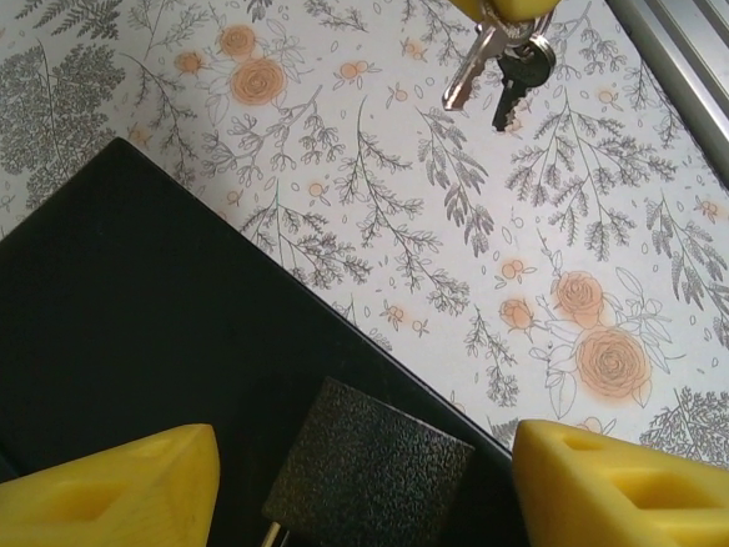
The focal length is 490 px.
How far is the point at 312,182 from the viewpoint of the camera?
0.32m

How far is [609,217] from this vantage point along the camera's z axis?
0.30 meters

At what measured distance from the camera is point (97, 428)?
10.8 cm

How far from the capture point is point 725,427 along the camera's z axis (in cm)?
26.1

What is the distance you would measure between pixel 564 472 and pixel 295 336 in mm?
60

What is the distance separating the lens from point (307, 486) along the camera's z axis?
87 millimetres

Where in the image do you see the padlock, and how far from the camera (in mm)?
[372, 473], 87 mm

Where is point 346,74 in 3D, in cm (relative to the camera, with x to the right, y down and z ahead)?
(-1.3, -14.0, 33.9)

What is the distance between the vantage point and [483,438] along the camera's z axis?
10.0cm

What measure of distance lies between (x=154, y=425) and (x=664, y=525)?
0.313 feet

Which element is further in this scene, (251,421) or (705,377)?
(705,377)

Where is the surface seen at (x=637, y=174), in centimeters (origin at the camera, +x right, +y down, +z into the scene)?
(17.2, -6.2, 30.6)

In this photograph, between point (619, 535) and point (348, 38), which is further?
point (348, 38)

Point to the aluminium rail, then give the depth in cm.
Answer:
[689,54], 32.8 cm

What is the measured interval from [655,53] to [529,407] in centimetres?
25.6

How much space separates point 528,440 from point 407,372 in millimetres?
29

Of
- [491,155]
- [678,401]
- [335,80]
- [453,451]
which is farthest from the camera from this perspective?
[335,80]

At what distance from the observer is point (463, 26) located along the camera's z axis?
0.34 meters

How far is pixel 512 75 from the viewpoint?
0.13m
